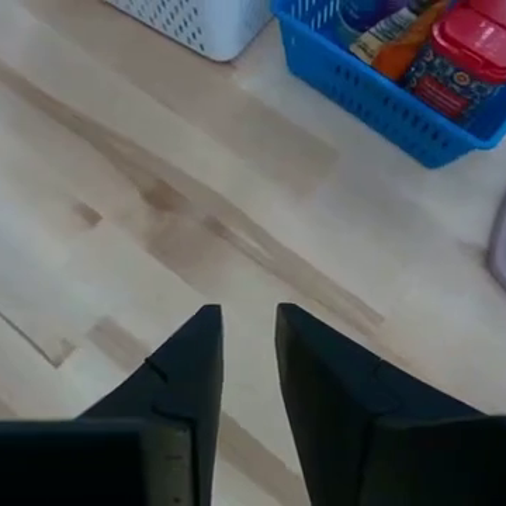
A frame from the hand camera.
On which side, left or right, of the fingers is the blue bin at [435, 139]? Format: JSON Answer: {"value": "right"}
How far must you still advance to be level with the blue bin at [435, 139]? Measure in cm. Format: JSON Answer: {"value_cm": 17.6}
